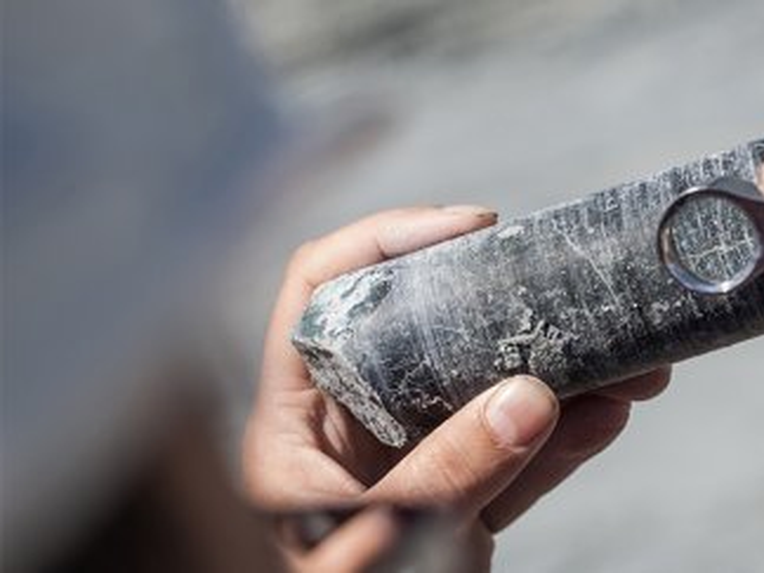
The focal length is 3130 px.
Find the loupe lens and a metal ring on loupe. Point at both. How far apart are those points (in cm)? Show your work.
Loupe lens: at (710, 244), depth: about 69.1 cm
Metal ring on loupe: at (743, 208), depth: about 66.7 cm
Difference across the image: about 1.0 cm
Depth difference = 69.1 - 66.7 = 2.4 cm
Total distance = sqrt(difference across the image^2 + depth difference^2) = sqrt(1.0^2 + 2.4^2) = 2.6 cm
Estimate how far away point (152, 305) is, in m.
0.502
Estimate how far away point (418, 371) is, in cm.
71.1
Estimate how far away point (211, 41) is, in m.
0.514
